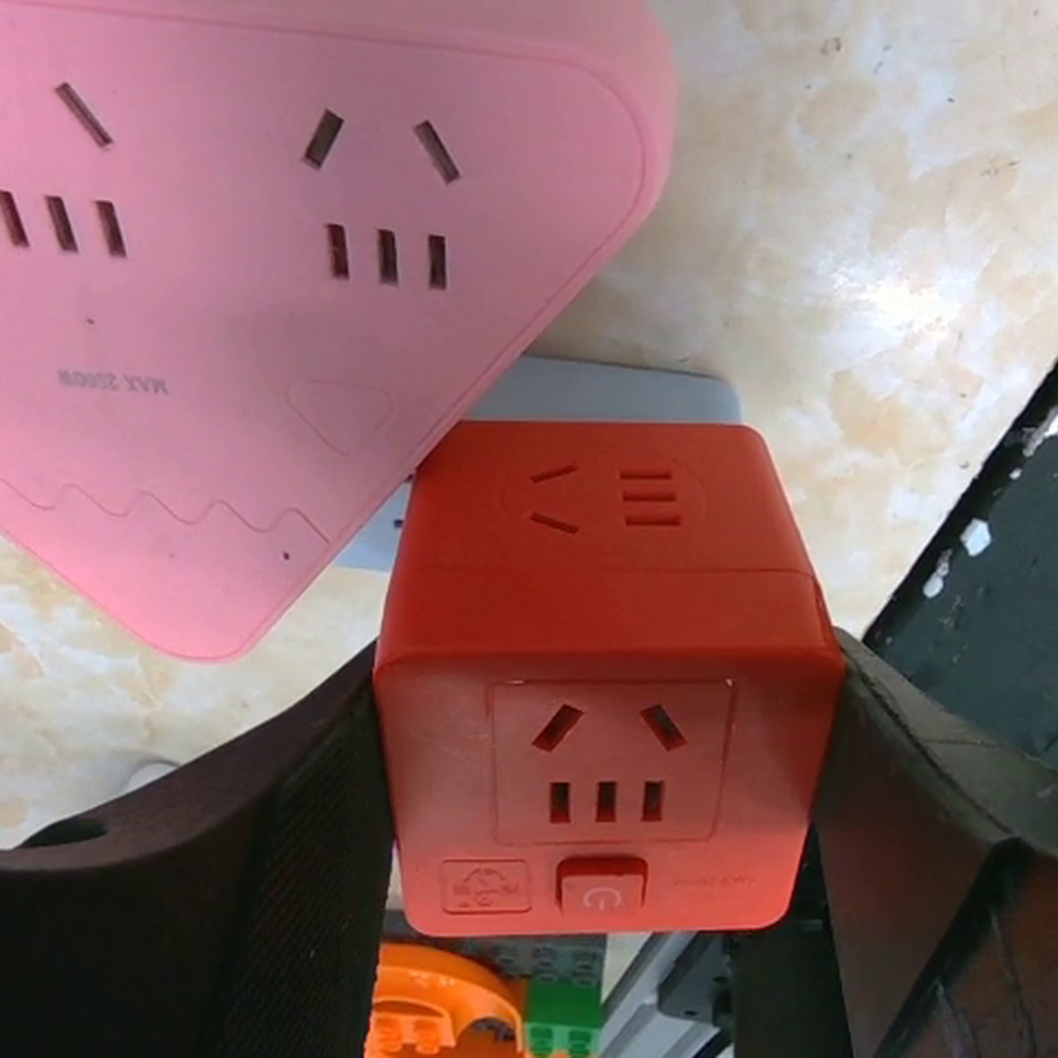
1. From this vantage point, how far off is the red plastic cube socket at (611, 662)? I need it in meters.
0.116
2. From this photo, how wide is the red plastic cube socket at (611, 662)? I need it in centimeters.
5.7
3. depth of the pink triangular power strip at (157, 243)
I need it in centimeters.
12.1
